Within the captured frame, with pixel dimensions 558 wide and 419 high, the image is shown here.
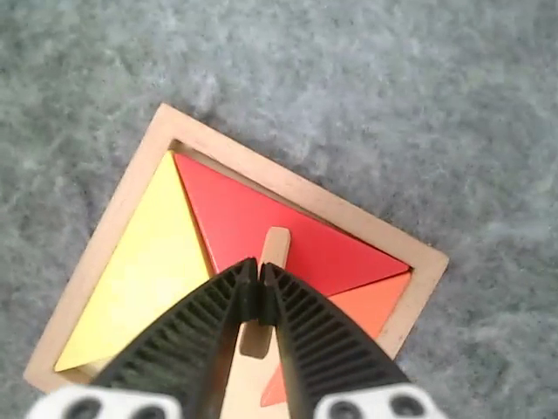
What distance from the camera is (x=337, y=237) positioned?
0.480ft

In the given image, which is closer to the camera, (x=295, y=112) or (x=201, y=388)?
(x=201, y=388)

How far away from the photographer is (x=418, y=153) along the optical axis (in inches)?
6.02

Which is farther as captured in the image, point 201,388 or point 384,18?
point 384,18

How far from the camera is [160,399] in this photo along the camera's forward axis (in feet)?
0.239

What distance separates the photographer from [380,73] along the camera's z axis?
15.2 centimetres

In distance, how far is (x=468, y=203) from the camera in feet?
0.501

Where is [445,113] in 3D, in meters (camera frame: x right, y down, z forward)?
(0.065, -0.034, 0.151)

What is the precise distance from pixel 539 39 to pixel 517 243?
0.077m

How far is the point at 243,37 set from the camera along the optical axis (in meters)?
0.155

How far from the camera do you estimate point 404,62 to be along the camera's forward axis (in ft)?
0.497

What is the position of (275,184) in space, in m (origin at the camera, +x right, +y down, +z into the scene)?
(0.000, -0.007, 0.148)

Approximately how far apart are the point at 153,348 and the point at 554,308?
0.149 metres

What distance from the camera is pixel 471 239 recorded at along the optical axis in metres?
0.154

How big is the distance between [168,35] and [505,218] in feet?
0.487

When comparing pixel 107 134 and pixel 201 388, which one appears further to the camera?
pixel 107 134

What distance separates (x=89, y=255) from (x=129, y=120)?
0.181ft

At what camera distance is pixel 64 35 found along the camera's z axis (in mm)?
159

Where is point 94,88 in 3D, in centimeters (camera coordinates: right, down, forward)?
(-7.2, -4.6, 16.0)

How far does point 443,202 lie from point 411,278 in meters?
0.032

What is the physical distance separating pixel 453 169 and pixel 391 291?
5.2 cm
